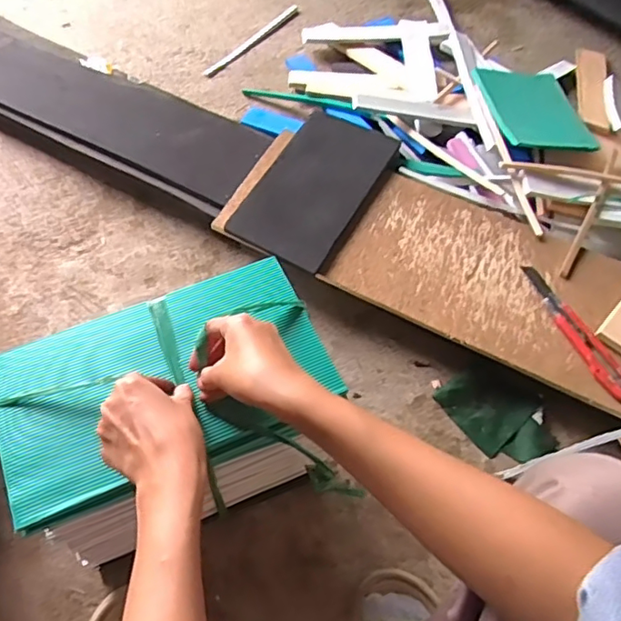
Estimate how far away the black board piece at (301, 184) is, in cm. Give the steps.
Endpoints: (358, 127), (271, 254)
Physical size ≈ 22.9 cm
Size in the image = √((358 - 271)² + (254 - 127)²) = 154 px
Focal length ≈ 560 px
Distance = focal length · physical size / size in the image = 560 · 22.9 / 154 = 83.3 cm
